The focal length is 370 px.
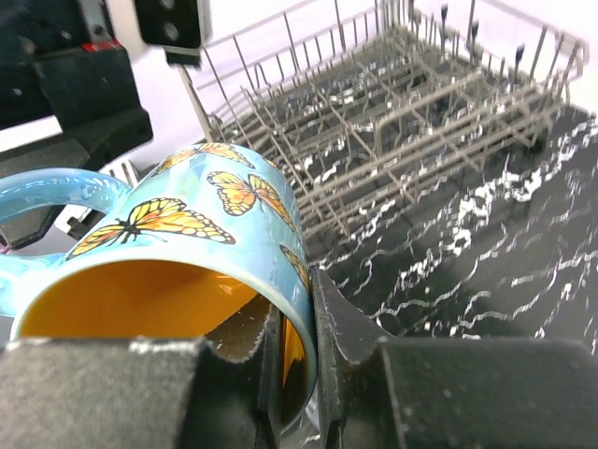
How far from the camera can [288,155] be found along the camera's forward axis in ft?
2.295

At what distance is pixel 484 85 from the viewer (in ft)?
2.235

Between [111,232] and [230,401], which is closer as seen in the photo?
[230,401]

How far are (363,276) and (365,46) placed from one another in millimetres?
614

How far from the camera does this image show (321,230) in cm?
57.9

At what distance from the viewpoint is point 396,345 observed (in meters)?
0.034

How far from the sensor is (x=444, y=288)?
474 millimetres

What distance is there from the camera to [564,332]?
0.409 meters

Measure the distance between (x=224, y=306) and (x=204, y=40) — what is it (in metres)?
0.174

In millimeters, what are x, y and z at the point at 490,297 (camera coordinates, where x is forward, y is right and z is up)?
(453, 233, -86)

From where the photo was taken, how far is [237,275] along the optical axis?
9.2 centimetres

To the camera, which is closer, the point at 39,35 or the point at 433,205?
the point at 39,35

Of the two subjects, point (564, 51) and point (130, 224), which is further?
point (564, 51)

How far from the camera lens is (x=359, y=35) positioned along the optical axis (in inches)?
35.03

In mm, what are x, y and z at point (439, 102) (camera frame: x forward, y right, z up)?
(688, 259, 238)

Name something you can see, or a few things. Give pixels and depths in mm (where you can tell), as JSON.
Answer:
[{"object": "rack", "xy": [392, 112]}, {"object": "mug", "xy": [188, 235], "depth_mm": 94}]

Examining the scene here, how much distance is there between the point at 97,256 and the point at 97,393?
0.064m

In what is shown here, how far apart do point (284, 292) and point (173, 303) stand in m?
0.073
